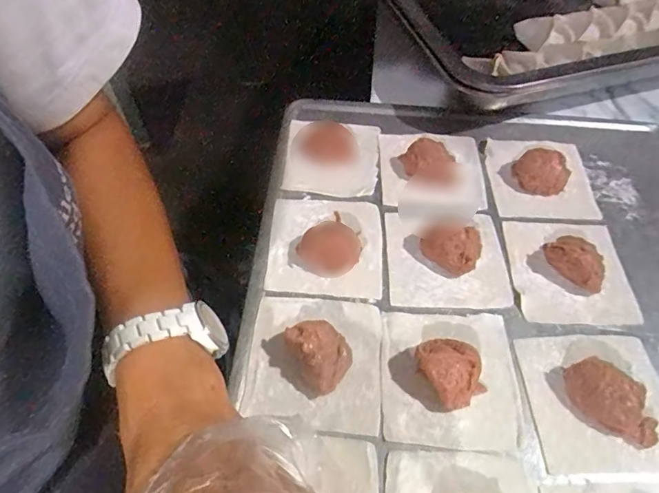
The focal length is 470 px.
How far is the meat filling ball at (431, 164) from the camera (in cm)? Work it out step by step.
Endpoints: (398, 159), (455, 159)
Real span ≈ 4.4 cm
Span in the image = 455 − 398 = 57 px
Depth = focal length × real span ÷ span in the image = 470 × 4.4 ÷ 57 = 36.3 cm
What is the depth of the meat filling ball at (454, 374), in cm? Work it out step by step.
Endpoints: (450, 338), (450, 410)
Real span ≈ 4.1 cm
Span in the image = 410 − 338 = 72 px
Depth = focal length × real span ÷ span in the image = 470 × 4.1 ÷ 72 = 26.8 cm
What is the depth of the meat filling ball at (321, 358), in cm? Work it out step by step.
Endpoints: (301, 321), (333, 391)
Real span ≈ 4.4 cm
Span in the image = √((333 − 301)² + (391 − 321)²) = 77 px
Depth = focal length × real span ÷ span in the image = 470 × 4.4 ÷ 77 = 26.9 cm
